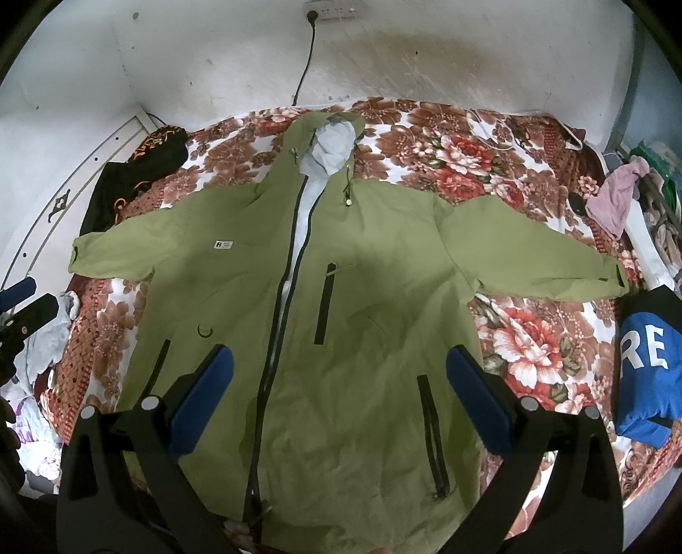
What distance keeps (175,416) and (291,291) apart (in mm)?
401

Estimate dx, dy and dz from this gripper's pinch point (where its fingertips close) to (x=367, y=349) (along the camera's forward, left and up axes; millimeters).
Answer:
(255, -40, -76)

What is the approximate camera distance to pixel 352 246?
0.505 m

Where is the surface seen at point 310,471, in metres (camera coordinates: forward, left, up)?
(0.274, 0.041, -0.261)

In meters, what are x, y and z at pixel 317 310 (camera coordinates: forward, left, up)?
(0.442, 0.040, -0.059)

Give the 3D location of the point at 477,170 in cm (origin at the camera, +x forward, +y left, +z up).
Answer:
(64.7, -40.1, 30.9)

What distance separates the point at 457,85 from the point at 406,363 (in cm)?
90.1

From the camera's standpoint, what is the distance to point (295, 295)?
0.456 metres

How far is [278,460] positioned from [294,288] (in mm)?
291

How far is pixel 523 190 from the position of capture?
23.43 inches

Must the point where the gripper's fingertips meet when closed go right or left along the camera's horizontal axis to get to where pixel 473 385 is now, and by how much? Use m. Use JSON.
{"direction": "right", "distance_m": 0.049}

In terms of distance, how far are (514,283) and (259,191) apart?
621 mm

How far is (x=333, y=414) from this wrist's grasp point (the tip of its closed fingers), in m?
0.260

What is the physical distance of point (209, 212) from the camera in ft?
1.876

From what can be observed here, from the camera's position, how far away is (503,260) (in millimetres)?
463

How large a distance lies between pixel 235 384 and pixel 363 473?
235mm

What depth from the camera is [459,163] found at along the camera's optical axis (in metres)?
0.662

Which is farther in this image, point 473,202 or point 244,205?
point 244,205

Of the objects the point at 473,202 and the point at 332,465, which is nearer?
the point at 332,465

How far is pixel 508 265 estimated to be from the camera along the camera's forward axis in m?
0.459

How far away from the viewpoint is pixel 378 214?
52.9cm

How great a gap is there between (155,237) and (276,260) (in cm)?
36.7

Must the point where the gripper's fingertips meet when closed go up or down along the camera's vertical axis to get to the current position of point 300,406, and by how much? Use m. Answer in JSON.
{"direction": "down", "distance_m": 0.152}

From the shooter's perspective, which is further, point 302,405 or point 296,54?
point 296,54

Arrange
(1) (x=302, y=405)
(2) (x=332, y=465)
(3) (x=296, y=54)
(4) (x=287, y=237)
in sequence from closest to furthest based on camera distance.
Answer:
1. (2) (x=332, y=465)
2. (1) (x=302, y=405)
3. (4) (x=287, y=237)
4. (3) (x=296, y=54)

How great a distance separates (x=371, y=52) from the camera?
24.69 inches

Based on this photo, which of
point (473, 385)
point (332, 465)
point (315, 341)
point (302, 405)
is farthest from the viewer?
point (315, 341)
